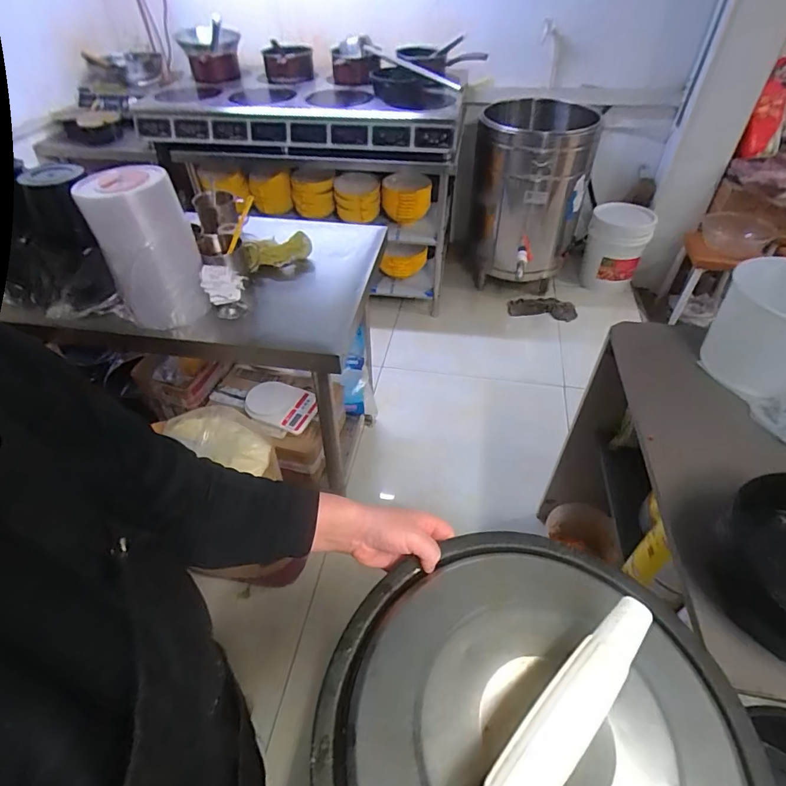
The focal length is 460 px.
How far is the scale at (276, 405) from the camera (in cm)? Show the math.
Edge pixels: (247, 392), (314, 417)
Physical size ≈ 21.2 cm
Size in the image = √((314 - 247)² + (417 - 392)²) = 72 px
Depth = focal length · physical size / size in the image = 460 · 21.2 / 72 = 135.4 cm
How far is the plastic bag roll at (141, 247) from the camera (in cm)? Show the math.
Edge pixels: (111, 168), (189, 326)
Physical size ≈ 36.8 cm
Size in the image = √((189 - 111)² + (326 - 168)²) = 176 px
Depth = focal length · physical size / size in the image = 460 · 36.8 / 176 = 96.2 cm
